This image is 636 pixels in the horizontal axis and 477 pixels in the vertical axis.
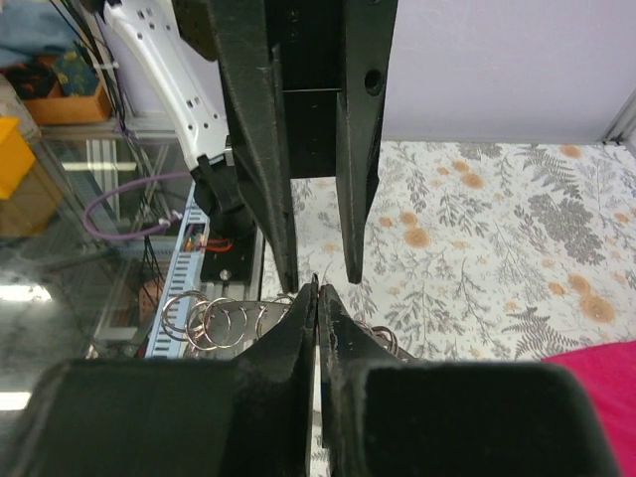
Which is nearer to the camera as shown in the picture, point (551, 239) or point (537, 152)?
point (551, 239)

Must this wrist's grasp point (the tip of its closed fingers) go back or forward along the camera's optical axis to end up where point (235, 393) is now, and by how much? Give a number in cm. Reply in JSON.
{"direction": "back", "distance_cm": 11.7}

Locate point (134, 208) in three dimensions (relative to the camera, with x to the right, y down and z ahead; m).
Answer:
(-0.302, -0.056, 0.626)

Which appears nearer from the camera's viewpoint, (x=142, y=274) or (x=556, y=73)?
(x=142, y=274)

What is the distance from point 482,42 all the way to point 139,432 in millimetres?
807

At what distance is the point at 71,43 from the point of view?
30.84 inches

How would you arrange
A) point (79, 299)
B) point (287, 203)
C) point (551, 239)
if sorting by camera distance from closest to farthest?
point (287, 203) < point (79, 299) < point (551, 239)

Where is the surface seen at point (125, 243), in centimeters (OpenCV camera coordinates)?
(-29.3, 0.1, 57.9)

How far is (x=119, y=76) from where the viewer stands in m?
0.71

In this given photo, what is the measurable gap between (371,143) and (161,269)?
472 millimetres

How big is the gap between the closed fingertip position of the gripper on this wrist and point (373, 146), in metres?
0.07

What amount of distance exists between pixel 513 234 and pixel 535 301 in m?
0.12

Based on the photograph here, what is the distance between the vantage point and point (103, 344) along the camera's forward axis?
0.48 metres

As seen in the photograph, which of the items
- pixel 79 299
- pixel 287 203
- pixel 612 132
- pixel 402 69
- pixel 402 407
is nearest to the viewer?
pixel 402 407

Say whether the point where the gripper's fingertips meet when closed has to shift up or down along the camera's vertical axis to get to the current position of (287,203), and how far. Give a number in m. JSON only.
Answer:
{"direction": "up", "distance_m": 0.034}

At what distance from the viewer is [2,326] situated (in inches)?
19.24

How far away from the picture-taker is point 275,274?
1.816 ft

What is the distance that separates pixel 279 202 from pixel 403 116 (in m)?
0.72

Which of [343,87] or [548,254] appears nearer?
[343,87]

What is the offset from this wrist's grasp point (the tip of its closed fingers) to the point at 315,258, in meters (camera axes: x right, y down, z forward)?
(-0.008, 0.005, 0.424)

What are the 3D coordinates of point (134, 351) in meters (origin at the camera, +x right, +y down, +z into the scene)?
(-0.230, 0.134, 0.476)

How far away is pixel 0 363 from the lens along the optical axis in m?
0.46

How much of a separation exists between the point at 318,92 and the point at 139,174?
0.60 meters

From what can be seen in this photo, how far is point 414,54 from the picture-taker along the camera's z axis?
2.290 ft

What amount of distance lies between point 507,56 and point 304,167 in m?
0.68

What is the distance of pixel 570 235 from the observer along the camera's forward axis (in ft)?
2.03

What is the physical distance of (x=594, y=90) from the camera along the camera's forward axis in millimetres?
756
